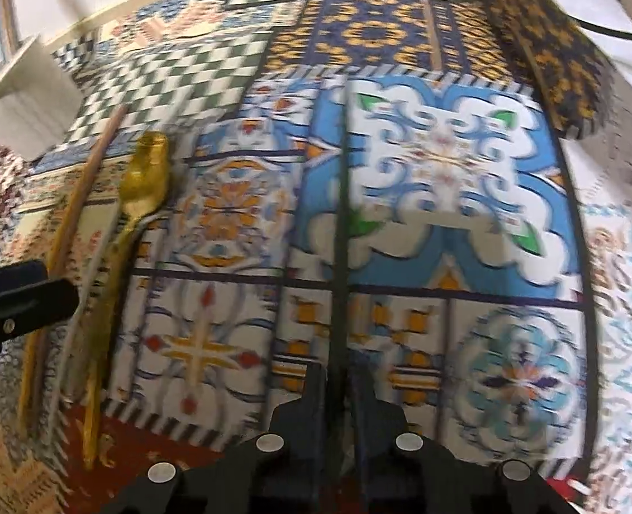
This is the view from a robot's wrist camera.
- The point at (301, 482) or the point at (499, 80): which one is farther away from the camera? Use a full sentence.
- Of the point at (301, 482) and the point at (499, 80), the more remote from the camera is the point at (499, 80).
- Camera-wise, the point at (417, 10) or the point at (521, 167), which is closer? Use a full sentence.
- Of the point at (417, 10) and the point at (521, 167), the lower depth value goes to the point at (521, 167).
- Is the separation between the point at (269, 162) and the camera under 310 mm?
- Yep
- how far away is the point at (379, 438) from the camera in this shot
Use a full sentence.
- The camera sees the point at (379, 438) at a depth of 72 mm.
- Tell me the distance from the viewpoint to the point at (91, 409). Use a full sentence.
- The point at (91, 409) lies at roughly 134 mm from the camera.
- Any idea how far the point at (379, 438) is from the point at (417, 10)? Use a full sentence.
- The Euclidean distance from the point at (379, 438) to the point at (417, 10) measures 287 mm.
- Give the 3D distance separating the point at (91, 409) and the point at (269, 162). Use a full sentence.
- Between the point at (91, 409) and the point at (269, 162), the distance is 154 mm.
